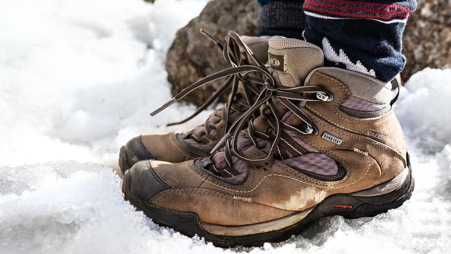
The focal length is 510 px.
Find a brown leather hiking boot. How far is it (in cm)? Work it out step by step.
Location: (287, 158)
Edges: (147, 215), (393, 113)
Span in the image = √((393 - 147)² + (215 - 113)²) = 266 px
Real span ≈ 24.9 cm
Depth = focal length × real span / span in the image = 510 × 24.9 / 266 = 47.7 cm
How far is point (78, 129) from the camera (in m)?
0.697
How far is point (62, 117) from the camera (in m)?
0.723
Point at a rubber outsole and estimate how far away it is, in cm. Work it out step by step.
Location: (284, 233)
Edges: (138, 209), (410, 195)
Span in the image = √((410 - 138)² + (209 - 195)²) = 272 px
Real span ≈ 26.2 cm
Depth = focal length × real span / span in the image = 510 × 26.2 / 272 = 49.1 cm
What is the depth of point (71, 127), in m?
0.697
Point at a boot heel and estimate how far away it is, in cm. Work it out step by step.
Location: (367, 202)
Edges: (314, 213), (413, 190)
Span in the image = √((413 - 314)² + (213 - 190)²) = 102 px
Real span ≈ 10.0 cm
Depth = focal length × real span / span in the image = 510 × 10.0 / 102 = 50.0 cm
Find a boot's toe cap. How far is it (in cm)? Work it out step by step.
Location: (146, 181)
Edges: (133, 165), (156, 194)
Span in the image = √((156 - 133)² + (194 - 165)²) = 37 px
Real span ≈ 3.4 cm
Depth = focal length × real span / span in the image = 510 × 3.4 / 37 = 46.9 cm
